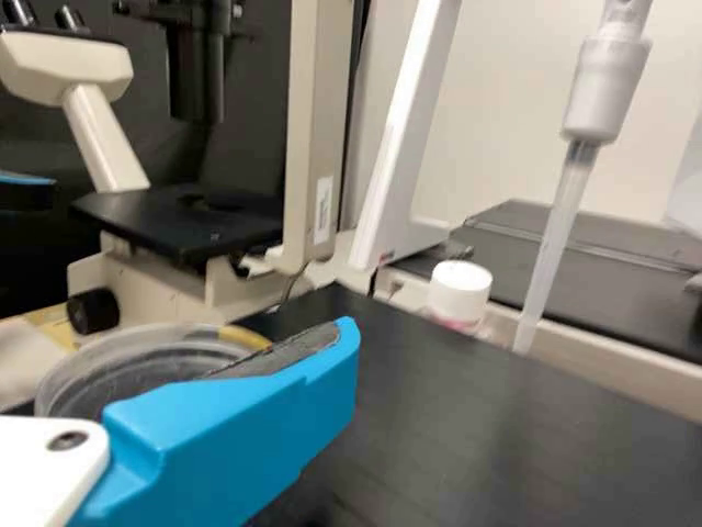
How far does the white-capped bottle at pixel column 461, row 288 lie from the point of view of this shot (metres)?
Approx. 0.33 m
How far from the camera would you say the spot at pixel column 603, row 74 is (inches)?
Approx. 11 in
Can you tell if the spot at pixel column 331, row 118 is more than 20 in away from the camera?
No
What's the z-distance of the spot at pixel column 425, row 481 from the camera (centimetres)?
Approx. 19 cm
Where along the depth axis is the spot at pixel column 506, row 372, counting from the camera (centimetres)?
Approx. 27 cm
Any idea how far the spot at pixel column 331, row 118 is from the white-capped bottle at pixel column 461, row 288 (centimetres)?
Approx. 16 cm
